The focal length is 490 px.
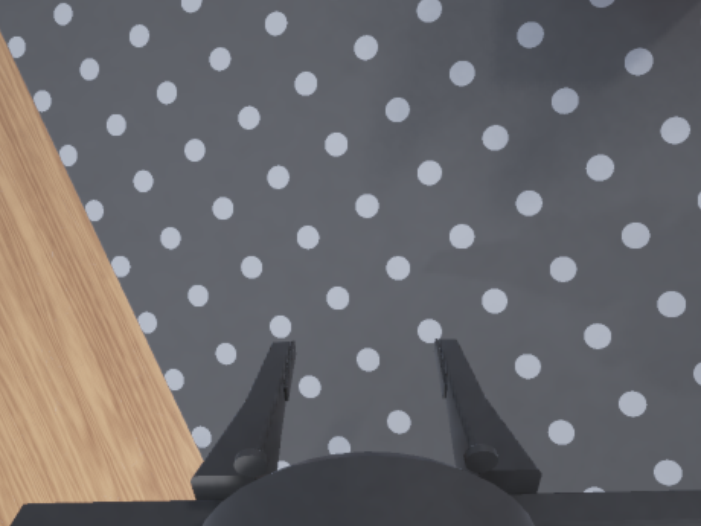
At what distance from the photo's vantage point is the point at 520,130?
5.73 inches

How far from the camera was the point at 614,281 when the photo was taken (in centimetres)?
14.2

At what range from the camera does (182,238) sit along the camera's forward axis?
0.173m

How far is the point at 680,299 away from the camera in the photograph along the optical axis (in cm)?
13.8

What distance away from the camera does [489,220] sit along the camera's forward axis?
5.87 inches

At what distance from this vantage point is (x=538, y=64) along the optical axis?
14.3 centimetres

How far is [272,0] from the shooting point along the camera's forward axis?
6.33 inches

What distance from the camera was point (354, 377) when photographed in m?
0.162

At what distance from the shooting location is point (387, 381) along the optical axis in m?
0.159
